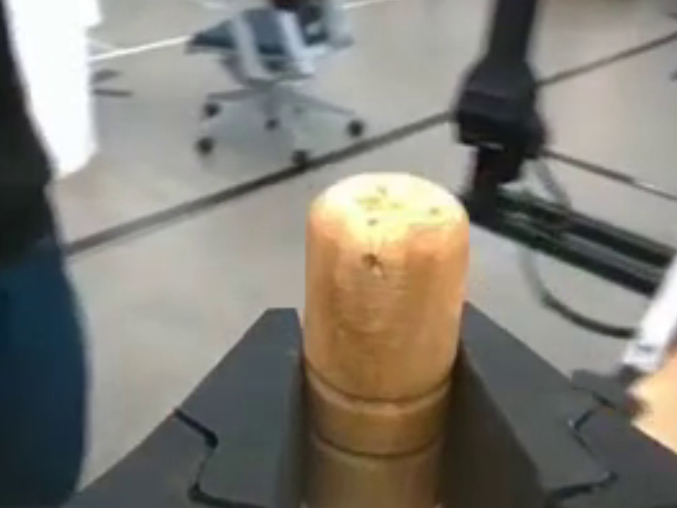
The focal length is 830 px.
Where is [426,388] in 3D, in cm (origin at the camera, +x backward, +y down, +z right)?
(-8.8, 1.4, 0.9)

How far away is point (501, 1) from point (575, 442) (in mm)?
778

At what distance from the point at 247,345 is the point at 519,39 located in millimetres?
768

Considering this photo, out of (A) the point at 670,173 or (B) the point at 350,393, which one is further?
(A) the point at 670,173

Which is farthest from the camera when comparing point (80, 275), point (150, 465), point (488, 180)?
point (80, 275)

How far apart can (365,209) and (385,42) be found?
4.644m

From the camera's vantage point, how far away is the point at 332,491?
0.094 meters

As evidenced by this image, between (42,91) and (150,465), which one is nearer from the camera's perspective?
(150,465)

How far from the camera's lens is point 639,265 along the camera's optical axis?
2.668 feet

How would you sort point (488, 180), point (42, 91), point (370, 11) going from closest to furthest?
1. point (488, 180)
2. point (42, 91)
3. point (370, 11)

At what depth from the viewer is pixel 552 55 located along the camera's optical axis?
4373 millimetres

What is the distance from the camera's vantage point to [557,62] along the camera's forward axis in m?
4.256

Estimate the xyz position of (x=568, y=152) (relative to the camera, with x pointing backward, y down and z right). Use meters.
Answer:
(-3.310, -0.401, 0.893)

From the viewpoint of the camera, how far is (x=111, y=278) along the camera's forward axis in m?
2.370

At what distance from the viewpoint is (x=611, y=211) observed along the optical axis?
2.868 meters

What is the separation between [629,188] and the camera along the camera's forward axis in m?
3.020

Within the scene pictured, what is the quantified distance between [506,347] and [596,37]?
4955 millimetres

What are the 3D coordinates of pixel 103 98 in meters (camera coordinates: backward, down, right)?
(-3.667, -0.704, -1.066)

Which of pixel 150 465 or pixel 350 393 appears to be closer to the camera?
pixel 150 465

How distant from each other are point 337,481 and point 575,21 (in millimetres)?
5247

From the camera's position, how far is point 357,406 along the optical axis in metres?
0.087

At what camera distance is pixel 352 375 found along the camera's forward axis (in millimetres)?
86

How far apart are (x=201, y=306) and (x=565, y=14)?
369.5 centimetres
